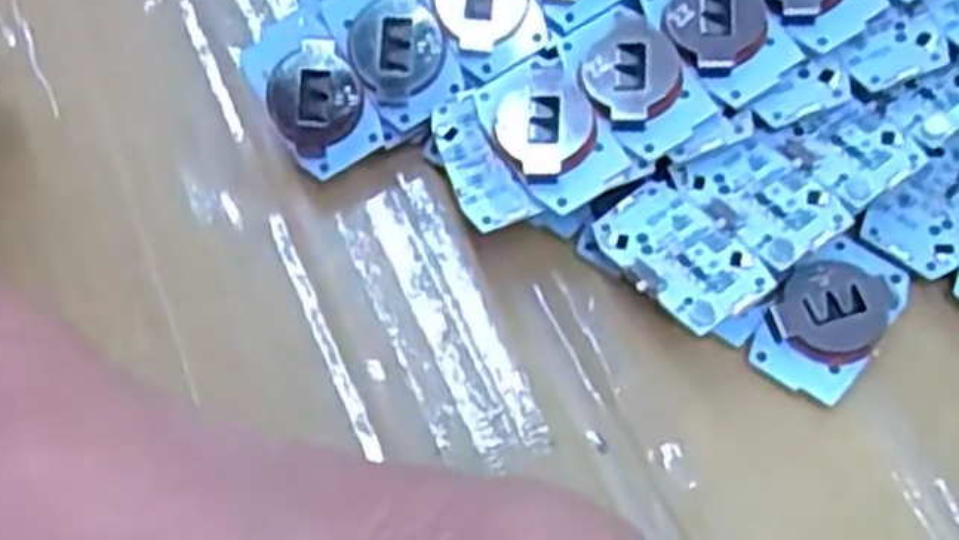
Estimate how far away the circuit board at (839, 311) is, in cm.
19.6
